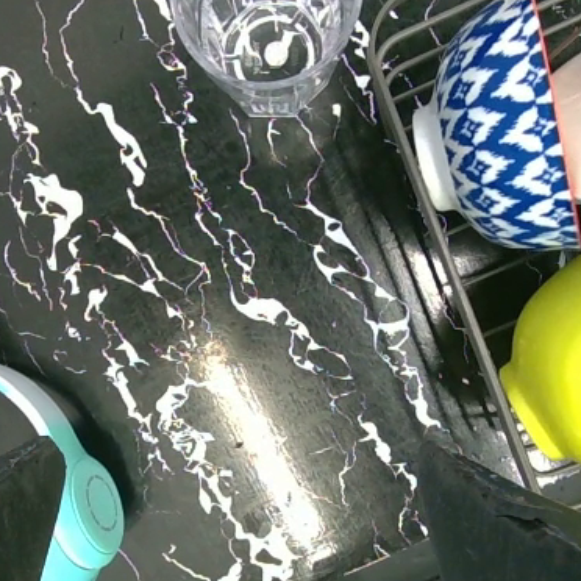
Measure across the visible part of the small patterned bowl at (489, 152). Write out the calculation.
Actual size ≈ 9.3 cm
Edges: (465, 23), (508, 245)
Size in the image = sqrt((508 - 465)^2 + (245 - 23)^2) = 226 px
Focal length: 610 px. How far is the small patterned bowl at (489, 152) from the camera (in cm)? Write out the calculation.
Depth = focal length * actual size / size in the image = 610 * 9.3 / 226 = 25.1 cm
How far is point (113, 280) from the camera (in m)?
0.374
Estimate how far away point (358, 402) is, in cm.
37.3
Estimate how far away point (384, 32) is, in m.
0.340
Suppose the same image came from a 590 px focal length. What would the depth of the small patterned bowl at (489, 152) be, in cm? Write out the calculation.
Depth = focal length * actual size / size in the image = 590 * 9.3 / 226 = 24.3 cm
